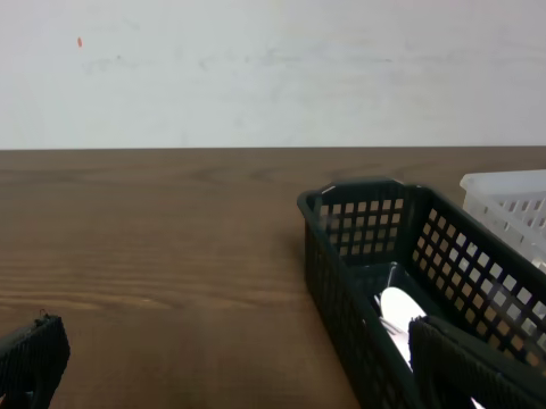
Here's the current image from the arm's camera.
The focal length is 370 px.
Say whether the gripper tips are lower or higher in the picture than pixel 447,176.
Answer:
Lower.
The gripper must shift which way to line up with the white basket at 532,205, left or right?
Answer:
Right.
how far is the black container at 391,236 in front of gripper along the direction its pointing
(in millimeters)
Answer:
Approx. 232 mm.
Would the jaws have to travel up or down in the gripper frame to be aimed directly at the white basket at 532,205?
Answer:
Down.
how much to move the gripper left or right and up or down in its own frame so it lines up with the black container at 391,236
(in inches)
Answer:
6.0 in right and 4.3 in down.
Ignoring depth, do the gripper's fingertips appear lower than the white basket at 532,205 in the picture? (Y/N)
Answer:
Y.
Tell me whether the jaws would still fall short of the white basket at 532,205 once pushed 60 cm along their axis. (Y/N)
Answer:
N.
